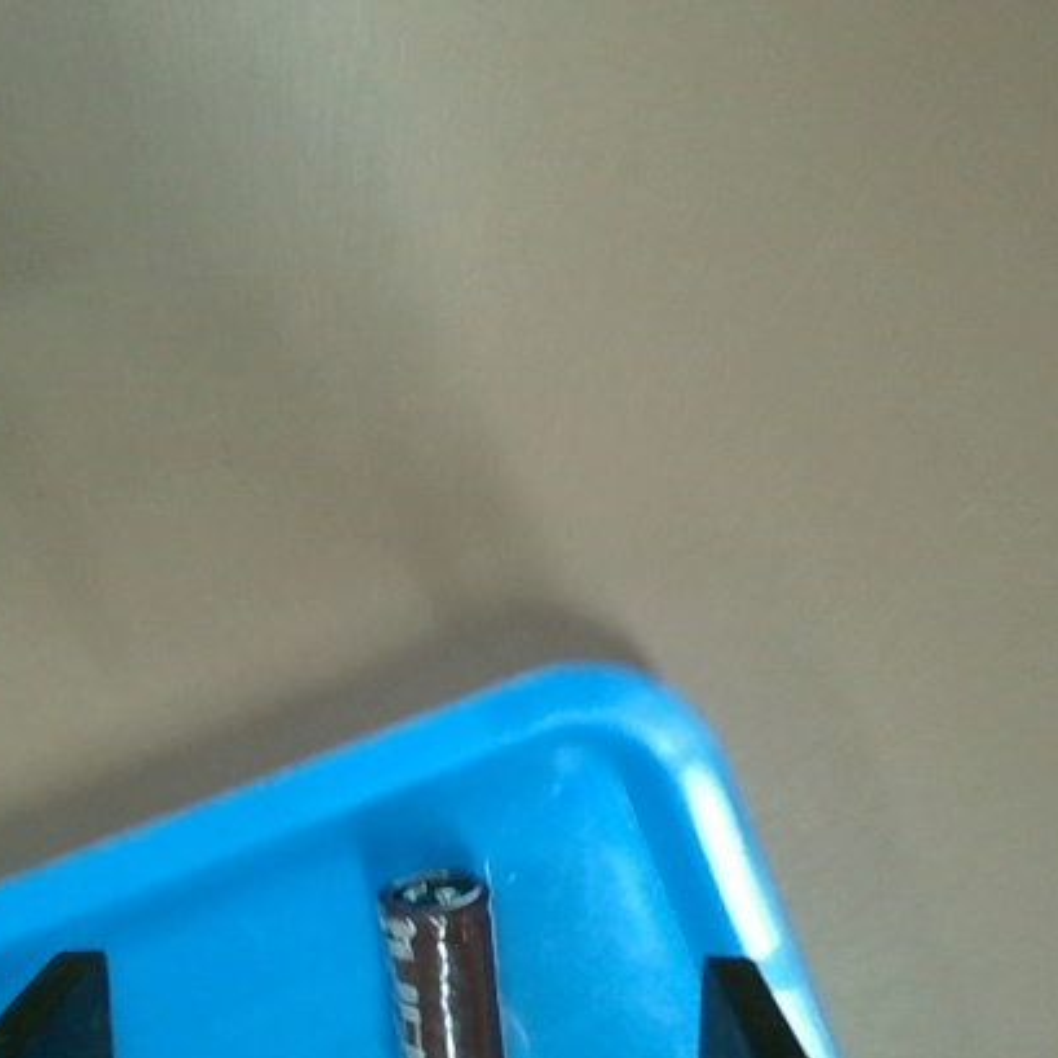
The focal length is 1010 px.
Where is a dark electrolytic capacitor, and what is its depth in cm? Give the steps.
Position in the image: (443, 1012)
Edge pixels: (397, 1011), (497, 1000)
Span in pixels = sqrt((497 - 397)**2 + (1011 - 1000)**2) = 101 px
Physical span ~ 2.5 cm
Depth = focal length * physical span / span in pixels = 1010 * 2.5 / 101 = 25.0 cm
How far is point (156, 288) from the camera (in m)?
0.255
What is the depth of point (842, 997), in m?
0.276
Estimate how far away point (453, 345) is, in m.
0.257
